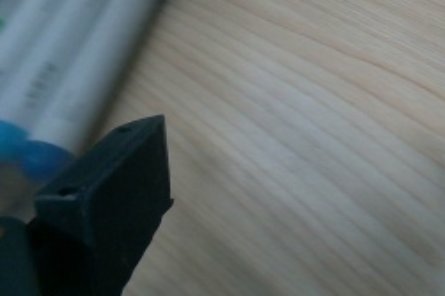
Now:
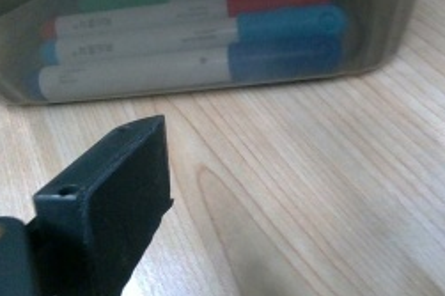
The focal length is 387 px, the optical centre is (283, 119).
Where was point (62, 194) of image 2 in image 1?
on the gripper
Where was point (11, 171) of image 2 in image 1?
out of view
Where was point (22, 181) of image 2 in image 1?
out of view
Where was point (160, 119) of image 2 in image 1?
on the gripper
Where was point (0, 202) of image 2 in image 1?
out of view
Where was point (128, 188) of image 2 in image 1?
on the gripper
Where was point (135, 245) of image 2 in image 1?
on the gripper
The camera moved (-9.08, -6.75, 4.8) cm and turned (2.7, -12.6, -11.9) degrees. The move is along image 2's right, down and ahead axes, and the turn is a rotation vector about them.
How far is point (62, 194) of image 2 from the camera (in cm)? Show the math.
Match in image 1: it moves with the camera, so can't triangulate
Estimated depth: about 6.3 cm
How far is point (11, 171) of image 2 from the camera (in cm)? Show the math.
Match in image 1: out of view, so can't triangulate
Estimated depth: about 15.5 cm
